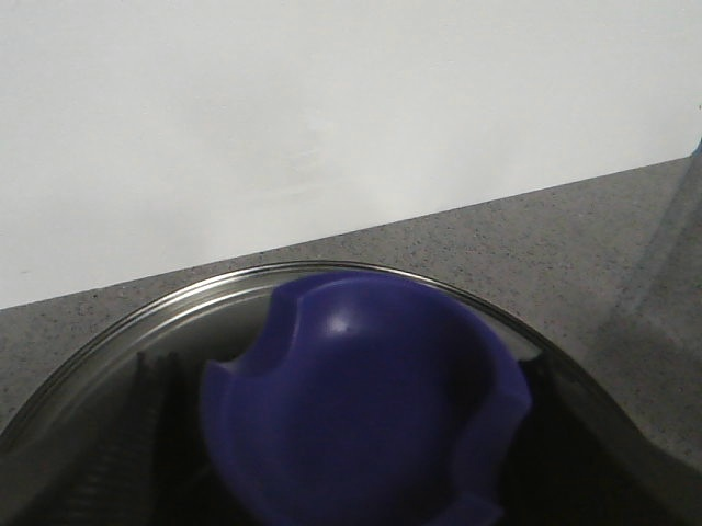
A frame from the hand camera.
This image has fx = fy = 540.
<question>how far is the purple lid knob away from the gripper tips
Use metres.</question>
<answer>0.009m</answer>
